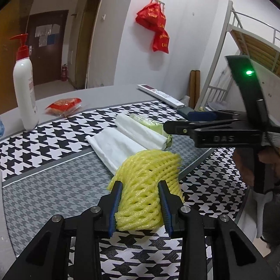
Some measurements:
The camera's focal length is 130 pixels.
Q: whats closer to the camera the spot at (135,249) or the red snack packet @ (64,106)
A: the spot at (135,249)
Q: The bare grey table @ (104,92) and the folded white plastic bag @ (126,137): which one is nearer to the camera?
A: the folded white plastic bag
Q: Need the closer of the spot at (85,188) and the houndstooth cloth @ (57,137) to the camera.
A: the spot at (85,188)
Q: I need to know: is the spot at (245,94) nearer the camera than the spot at (177,92) is?
A: yes
Q: the spot at (141,227) vs the spot at (56,146), which is further away
A: the spot at (56,146)
Q: From this vantage point, how far off is the spot at (168,87)? No need to be exact.
A: approximately 1.80 metres
Q: I'd like to know the distance between the bare grey table @ (104,92) and the houndstooth cloth @ (57,137). No need to be exact.
A: approximately 0.25 metres
